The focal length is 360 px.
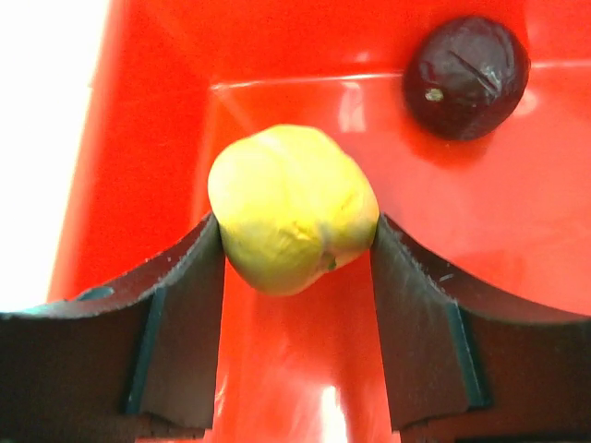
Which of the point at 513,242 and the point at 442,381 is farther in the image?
the point at 513,242

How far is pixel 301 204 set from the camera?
115mm

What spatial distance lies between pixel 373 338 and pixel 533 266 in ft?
0.254

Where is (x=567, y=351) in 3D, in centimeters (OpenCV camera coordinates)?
(2.9, 1.5, 3.9)

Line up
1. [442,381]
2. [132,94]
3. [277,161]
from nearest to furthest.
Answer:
[442,381], [277,161], [132,94]

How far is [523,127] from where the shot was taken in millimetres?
174

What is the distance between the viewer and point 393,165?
18.2cm

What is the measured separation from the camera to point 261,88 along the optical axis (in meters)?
0.204

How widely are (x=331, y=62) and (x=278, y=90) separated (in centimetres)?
3.2

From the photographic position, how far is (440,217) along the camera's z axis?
6.78 inches

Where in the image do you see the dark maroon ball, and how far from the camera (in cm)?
[466,78], 14.6 cm

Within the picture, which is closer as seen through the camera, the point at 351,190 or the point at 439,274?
the point at 439,274

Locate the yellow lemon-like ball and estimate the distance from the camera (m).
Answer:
[291,198], 0.115 m

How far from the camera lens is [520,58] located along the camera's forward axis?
0.145 m

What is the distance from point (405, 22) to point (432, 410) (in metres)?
0.155

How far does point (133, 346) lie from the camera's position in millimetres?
63

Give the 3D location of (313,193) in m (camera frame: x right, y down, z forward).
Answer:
(0.005, -0.005, 0.117)

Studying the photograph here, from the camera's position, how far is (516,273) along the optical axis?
161 mm
